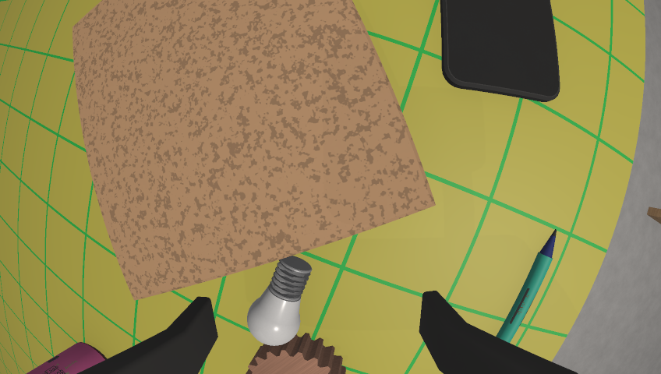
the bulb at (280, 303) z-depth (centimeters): 13.7
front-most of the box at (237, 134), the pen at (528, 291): box
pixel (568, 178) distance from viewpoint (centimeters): 13.7
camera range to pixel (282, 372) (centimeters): 14.2
